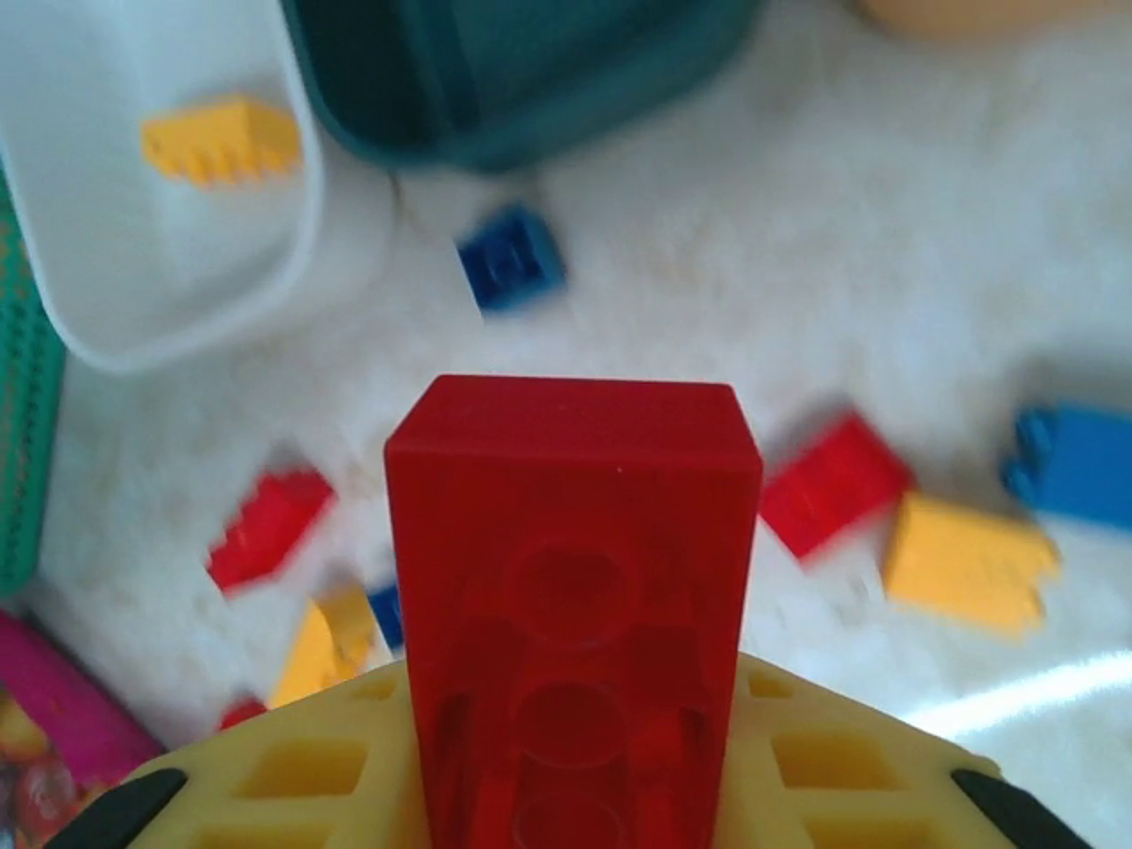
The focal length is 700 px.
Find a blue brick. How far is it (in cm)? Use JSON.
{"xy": [1070, 469], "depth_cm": 19.3}
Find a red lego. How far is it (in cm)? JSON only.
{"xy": [575, 513], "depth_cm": 5.7}
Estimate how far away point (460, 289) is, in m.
0.30
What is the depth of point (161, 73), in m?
0.35
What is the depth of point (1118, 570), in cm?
21.7
